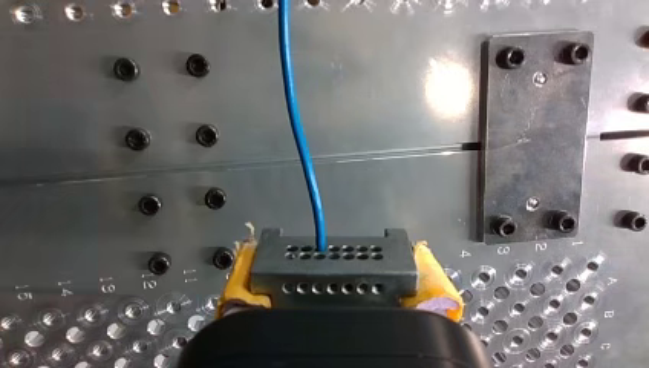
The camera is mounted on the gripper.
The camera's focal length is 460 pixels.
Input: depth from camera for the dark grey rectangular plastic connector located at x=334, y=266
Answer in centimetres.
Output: I'd say 11.1 centimetres.
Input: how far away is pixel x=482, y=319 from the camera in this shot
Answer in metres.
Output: Roughly 0.251 metres.
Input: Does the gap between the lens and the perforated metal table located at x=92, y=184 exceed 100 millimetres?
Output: Yes.
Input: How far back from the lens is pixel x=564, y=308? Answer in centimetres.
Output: Close to 25.3 centimetres.
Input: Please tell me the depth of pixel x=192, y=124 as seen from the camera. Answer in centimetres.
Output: Somewhere near 21.0 centimetres.
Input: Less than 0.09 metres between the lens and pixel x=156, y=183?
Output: No.
